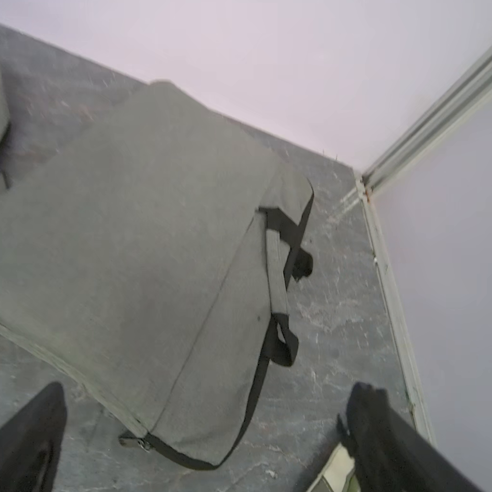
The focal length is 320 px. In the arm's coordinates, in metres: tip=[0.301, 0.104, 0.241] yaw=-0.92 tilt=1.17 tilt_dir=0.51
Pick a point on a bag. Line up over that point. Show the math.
Bag: pixel (129, 263)
Where the gripper would land: (111, 470)
Offset right in the picture ≈ -0.017 m (as if seen from straight overhead; perspective puts the point's pixel right of the landing spot)
Offset up in the picture ≈ 0.148 m
Picture right, in the arm's axes = (cos(yaw), sin(yaw)) = (cos(-0.92), sin(-0.92)) = (0.606, -0.796)
Picture up, in the arm's axes = (-sin(yaw), cos(yaw)) = (0.796, 0.606)
Move = offset right × picture right + offset up × picture up = -0.017 × (0.606, -0.796) + 0.148 × (0.796, 0.606) = (0.108, 0.103) m
Target = tip + move = (0.301, 0.104) + (0.108, 0.103) = (0.409, 0.207) m
Distance to move = √(0.108² + 0.103²) = 0.149 m
Lined up before moving (within 0.02 m)? 0.149 ≥ 0.02, so no
